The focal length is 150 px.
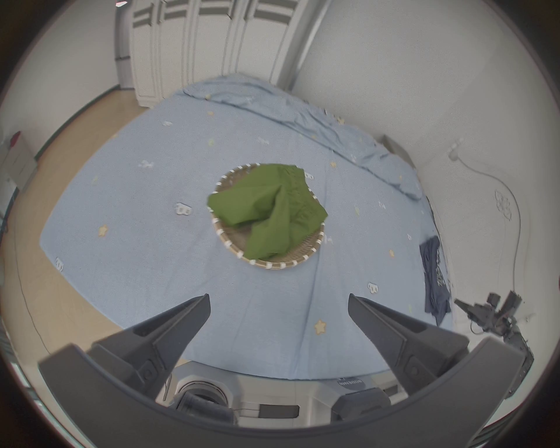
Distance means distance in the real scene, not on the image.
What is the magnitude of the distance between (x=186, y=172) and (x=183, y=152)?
10.0cm

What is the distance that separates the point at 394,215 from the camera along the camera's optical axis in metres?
0.65

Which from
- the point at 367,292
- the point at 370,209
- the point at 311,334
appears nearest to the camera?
the point at 311,334

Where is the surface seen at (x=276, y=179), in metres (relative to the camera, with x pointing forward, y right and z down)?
(0.348, -0.008, -0.107)

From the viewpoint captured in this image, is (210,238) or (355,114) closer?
(210,238)

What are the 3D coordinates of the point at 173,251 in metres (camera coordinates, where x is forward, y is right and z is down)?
(0.297, -0.240, 0.061)

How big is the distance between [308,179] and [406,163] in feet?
3.29

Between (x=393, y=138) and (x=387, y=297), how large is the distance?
71.98 inches

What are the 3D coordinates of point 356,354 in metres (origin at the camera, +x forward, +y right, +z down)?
(0.307, 0.212, 0.357)

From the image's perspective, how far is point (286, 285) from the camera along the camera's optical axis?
34.6 centimetres

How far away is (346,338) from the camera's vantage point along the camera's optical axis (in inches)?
12.71

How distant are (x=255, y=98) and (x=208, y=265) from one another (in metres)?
0.80

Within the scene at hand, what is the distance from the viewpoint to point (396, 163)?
0.81 m

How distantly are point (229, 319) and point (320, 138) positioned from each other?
2.693 feet

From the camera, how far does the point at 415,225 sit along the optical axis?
2.289 ft

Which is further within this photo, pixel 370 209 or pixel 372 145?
pixel 372 145

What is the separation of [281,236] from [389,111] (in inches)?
74.12

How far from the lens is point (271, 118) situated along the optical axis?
0.65m

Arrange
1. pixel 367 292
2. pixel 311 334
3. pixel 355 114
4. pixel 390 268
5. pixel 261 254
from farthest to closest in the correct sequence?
pixel 355 114 → pixel 390 268 → pixel 367 292 → pixel 311 334 → pixel 261 254

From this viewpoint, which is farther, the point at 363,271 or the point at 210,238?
the point at 363,271

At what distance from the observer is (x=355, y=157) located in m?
0.71

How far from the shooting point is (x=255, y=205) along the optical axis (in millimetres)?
275

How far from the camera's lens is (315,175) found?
0.56 meters
